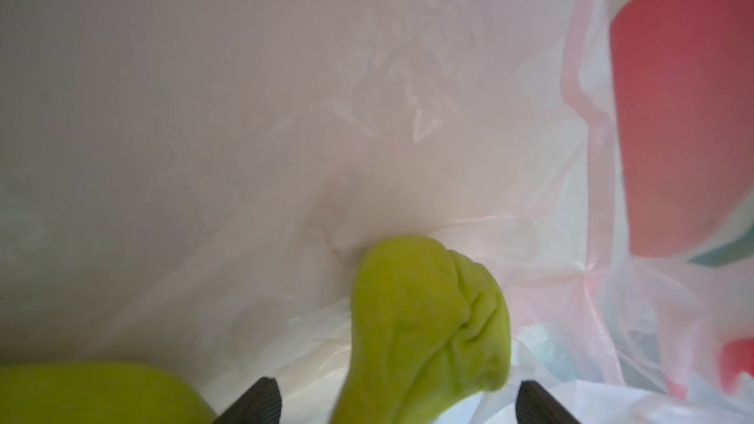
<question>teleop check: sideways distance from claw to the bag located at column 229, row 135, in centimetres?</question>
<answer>5.1 left</answer>
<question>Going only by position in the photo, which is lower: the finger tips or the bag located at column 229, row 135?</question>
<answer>the finger tips</answer>
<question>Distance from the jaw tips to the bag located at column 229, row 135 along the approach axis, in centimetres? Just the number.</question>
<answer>2.6</answer>
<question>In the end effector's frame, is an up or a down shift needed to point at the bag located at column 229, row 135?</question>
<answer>up</answer>
